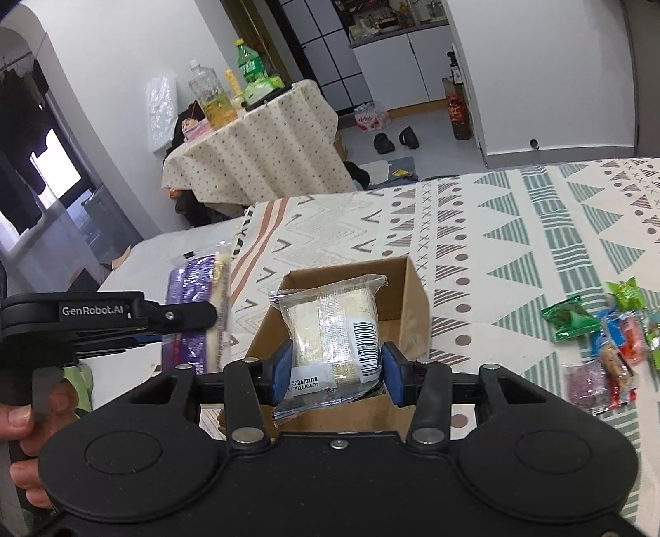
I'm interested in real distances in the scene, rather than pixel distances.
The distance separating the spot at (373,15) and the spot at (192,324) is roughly 309 centimeters.
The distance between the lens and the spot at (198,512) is 3 centimeters.
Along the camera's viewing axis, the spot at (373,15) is 210 centimeters out.
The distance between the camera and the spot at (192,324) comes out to 17 centimeters.
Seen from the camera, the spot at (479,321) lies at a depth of 33 centimeters.
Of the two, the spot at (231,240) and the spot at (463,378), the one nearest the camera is the spot at (463,378).
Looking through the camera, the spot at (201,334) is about 18 centimeters away.
